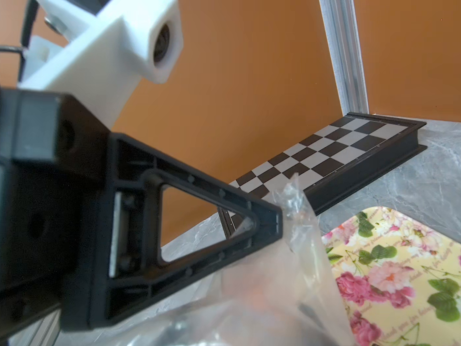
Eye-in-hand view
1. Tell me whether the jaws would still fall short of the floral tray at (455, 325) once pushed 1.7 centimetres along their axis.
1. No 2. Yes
2. Yes
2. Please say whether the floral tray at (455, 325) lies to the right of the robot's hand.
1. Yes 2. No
1. Yes
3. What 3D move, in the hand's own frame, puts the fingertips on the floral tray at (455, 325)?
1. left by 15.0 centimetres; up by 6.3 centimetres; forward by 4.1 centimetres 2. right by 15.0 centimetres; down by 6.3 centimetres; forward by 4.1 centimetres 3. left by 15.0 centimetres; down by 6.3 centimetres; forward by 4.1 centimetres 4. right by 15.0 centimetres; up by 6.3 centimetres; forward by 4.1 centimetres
2. right by 15.0 centimetres; down by 6.3 centimetres; forward by 4.1 centimetres
